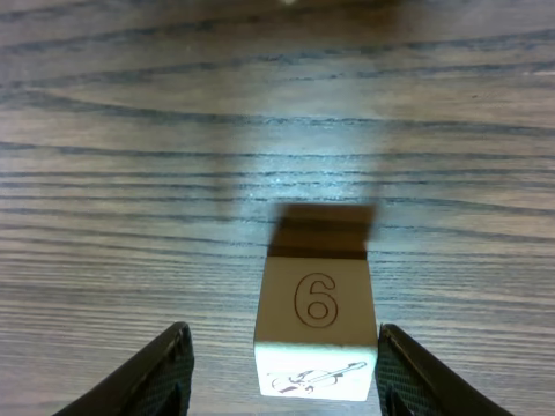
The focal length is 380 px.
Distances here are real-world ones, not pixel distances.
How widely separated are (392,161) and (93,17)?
2.80 inches

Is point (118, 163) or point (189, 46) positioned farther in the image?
point (118, 163)

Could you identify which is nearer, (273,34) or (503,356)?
(273,34)

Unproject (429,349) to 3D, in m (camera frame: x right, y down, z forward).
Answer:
(0.057, 0.053, 0.140)

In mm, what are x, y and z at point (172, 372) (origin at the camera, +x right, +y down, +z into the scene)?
(-22, 36, 81)

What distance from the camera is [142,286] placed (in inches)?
5.12

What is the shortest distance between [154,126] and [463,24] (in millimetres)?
69

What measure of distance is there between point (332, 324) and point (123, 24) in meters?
0.082

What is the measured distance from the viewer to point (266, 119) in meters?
0.085

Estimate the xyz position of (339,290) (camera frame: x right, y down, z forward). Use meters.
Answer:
(0.017, 0.022, 0.102)

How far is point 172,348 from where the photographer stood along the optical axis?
80 mm

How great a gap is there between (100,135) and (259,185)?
0.041 m

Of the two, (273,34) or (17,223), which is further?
(17,223)

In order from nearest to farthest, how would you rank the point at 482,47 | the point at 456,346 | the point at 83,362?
the point at 482,47 → the point at 456,346 → the point at 83,362

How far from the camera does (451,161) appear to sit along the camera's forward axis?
3.46 inches

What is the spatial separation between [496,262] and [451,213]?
2.6 centimetres

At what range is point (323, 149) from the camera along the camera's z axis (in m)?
0.089

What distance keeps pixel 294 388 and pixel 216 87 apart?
0.260 ft

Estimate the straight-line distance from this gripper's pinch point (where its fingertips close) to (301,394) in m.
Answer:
0.018

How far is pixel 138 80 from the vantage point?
0.269 feet

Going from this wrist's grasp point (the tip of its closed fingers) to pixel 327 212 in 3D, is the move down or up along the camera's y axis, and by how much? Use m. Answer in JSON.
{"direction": "up", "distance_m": 0.033}

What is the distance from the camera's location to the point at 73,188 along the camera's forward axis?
104mm

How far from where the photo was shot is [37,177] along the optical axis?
0.337 ft

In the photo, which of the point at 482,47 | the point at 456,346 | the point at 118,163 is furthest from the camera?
the point at 456,346

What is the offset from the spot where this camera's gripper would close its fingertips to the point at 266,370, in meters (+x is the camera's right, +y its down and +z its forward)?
(-0.004, 0.008, 0.002)

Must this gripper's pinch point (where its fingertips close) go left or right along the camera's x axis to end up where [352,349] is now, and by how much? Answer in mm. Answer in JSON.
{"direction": "right", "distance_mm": 17}

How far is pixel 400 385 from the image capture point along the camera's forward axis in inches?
3.04
